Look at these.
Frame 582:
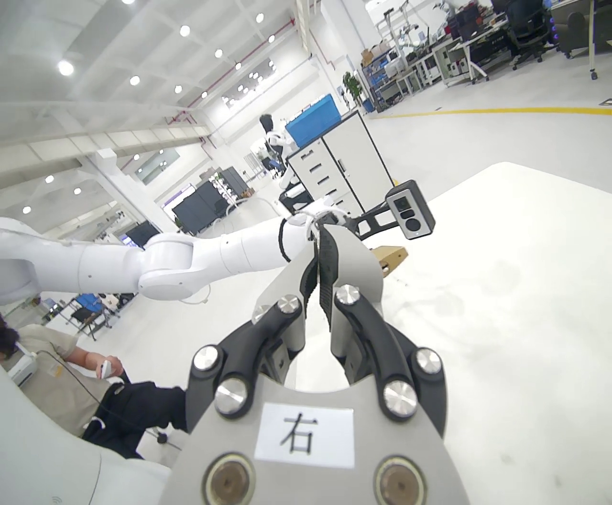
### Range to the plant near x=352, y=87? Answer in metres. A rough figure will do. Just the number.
5.7

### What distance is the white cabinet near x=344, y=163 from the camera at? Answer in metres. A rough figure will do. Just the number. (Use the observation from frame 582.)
2.0

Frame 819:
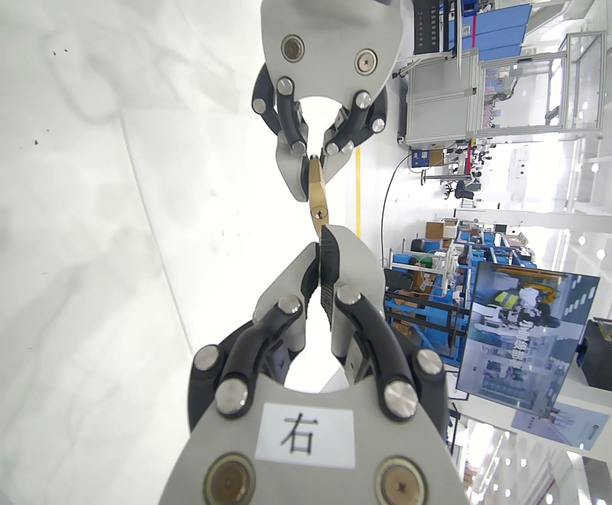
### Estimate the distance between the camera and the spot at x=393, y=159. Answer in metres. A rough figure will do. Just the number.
2.8

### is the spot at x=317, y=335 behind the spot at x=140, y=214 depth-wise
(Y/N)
Y

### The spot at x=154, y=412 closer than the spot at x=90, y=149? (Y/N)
N

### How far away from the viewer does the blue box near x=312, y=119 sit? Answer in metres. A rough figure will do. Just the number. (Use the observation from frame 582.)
1.9

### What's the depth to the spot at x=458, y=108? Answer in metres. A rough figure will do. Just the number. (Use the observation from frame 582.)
3.2

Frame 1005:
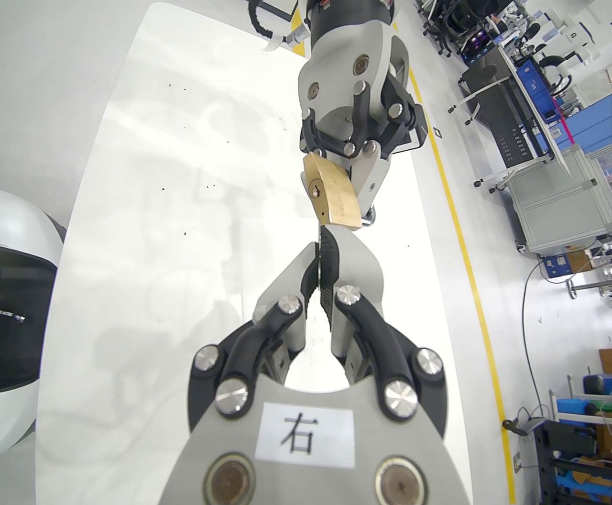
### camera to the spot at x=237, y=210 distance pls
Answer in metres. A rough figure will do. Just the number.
0.3

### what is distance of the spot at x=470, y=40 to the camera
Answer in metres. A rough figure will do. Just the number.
3.5

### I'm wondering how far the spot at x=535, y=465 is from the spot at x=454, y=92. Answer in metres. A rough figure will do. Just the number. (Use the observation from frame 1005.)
4.1

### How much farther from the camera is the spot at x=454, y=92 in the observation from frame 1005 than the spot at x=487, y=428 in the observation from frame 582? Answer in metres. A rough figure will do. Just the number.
2.8

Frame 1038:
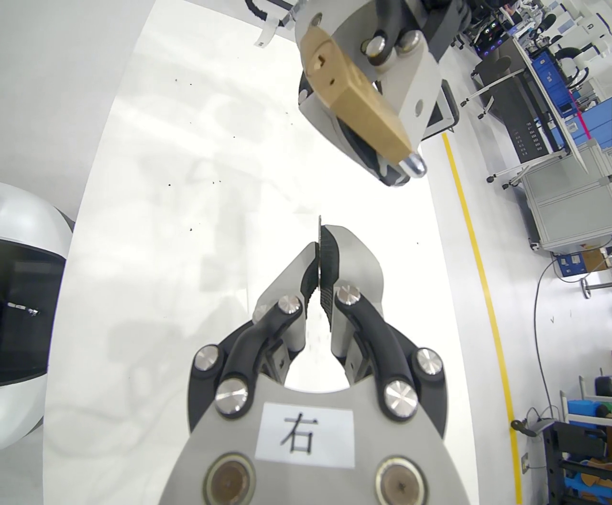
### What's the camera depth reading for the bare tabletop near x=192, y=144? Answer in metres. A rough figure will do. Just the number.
0.3

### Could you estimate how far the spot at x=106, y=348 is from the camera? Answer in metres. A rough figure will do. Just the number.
0.2

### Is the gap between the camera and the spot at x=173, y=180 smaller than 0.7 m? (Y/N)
Y

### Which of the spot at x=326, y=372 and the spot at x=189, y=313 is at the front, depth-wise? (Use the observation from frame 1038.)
spot at x=189, y=313

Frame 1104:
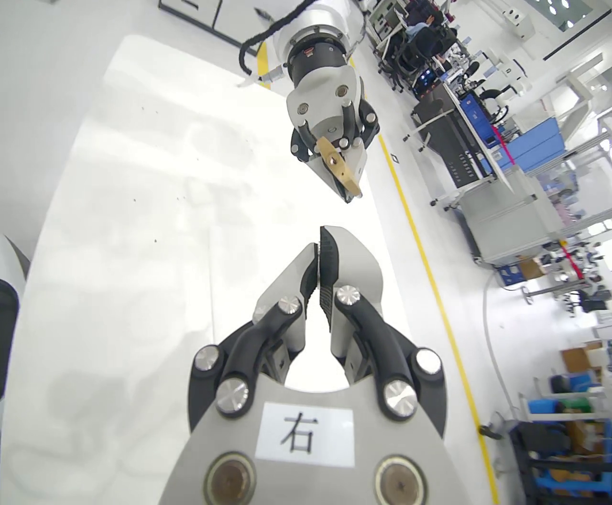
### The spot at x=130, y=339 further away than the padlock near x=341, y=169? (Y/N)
Y

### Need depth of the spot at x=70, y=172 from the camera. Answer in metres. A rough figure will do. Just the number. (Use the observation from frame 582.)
4.1

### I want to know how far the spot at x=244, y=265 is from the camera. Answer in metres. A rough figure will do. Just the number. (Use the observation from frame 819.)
0.3

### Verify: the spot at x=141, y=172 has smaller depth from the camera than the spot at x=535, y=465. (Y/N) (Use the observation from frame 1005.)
Y

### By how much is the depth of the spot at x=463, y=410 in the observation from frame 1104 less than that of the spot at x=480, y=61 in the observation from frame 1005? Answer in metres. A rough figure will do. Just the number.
1.3

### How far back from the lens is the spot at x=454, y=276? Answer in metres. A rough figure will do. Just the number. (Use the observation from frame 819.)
3.1

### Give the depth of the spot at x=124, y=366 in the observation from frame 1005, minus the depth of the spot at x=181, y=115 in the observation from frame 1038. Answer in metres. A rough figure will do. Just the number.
-0.1

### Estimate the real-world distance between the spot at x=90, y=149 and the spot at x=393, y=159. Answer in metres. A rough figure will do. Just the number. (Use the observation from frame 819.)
3.1

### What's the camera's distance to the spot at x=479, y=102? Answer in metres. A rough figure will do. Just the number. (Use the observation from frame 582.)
2.9

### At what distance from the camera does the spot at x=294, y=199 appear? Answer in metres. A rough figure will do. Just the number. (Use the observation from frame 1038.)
0.4

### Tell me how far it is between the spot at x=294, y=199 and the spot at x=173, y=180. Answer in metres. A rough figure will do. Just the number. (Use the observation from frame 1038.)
0.2

